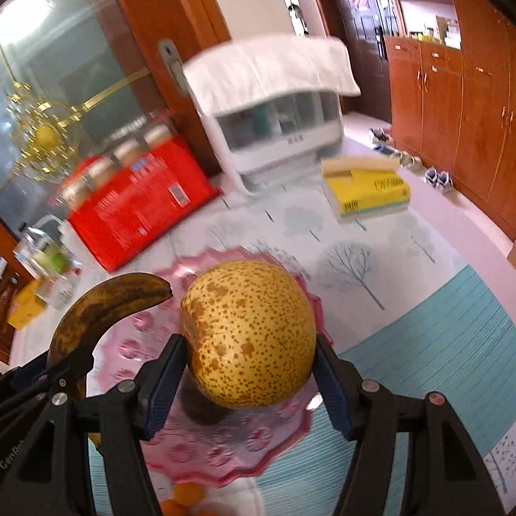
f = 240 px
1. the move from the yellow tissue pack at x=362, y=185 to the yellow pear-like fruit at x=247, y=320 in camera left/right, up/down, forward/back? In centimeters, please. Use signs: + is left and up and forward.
[17.8, -15.4, -23.3]
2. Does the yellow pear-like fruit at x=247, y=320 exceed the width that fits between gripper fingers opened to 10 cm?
No.
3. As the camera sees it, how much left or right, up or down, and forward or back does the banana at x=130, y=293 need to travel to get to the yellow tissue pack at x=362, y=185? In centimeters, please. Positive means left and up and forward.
[-26.1, 15.0, 16.9]
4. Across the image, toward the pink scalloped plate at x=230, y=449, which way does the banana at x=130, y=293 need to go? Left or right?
right
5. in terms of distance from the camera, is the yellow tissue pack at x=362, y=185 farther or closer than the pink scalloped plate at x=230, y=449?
farther
